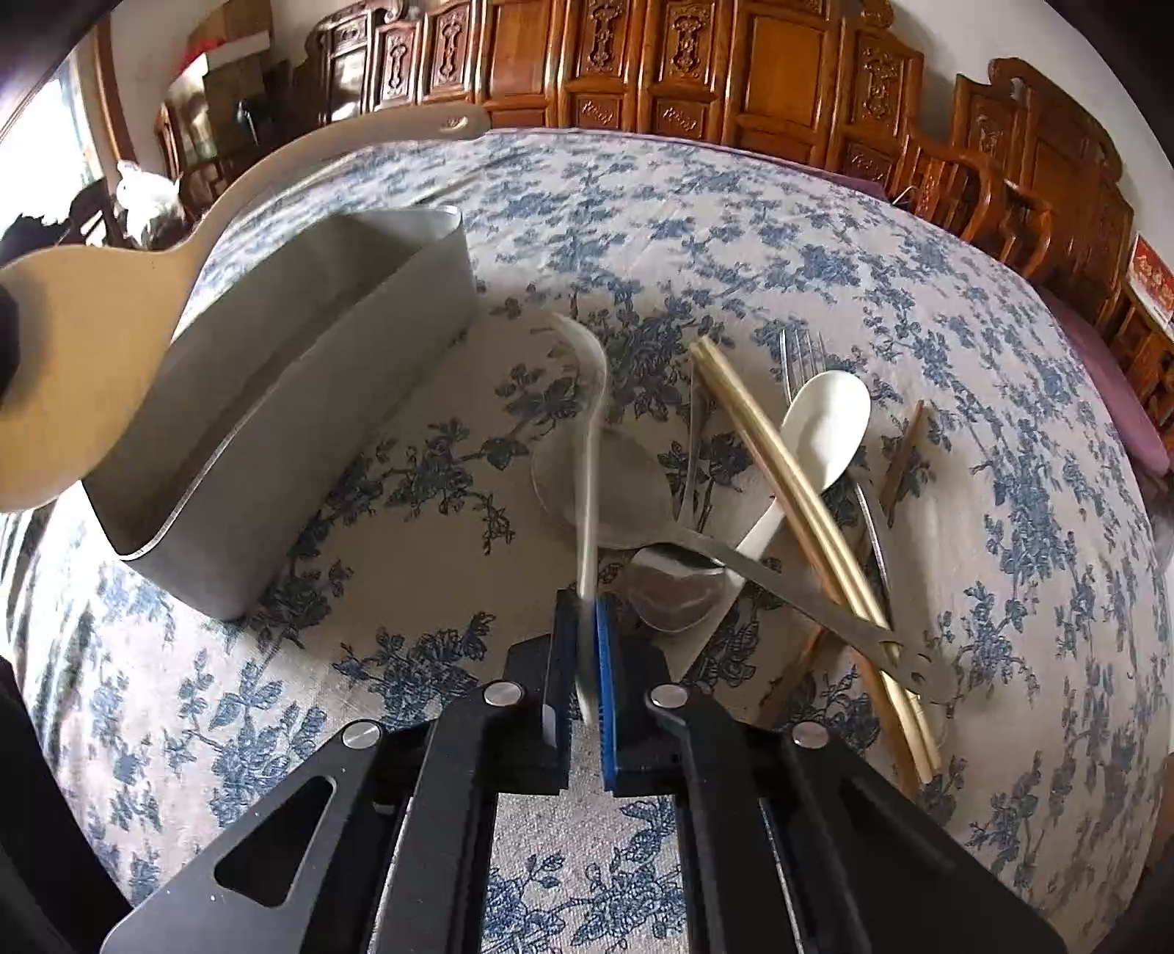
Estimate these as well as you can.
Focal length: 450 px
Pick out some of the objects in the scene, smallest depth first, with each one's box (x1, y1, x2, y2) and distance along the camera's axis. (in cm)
1. gray metal container: [83, 208, 477, 619], 11.0 cm
2. wooden chopstick: [690, 338, 933, 797], 13.5 cm
3. white plastic spoon: [657, 371, 871, 680], 16.1 cm
4. metal fork: [779, 327, 827, 409], 20.0 cm

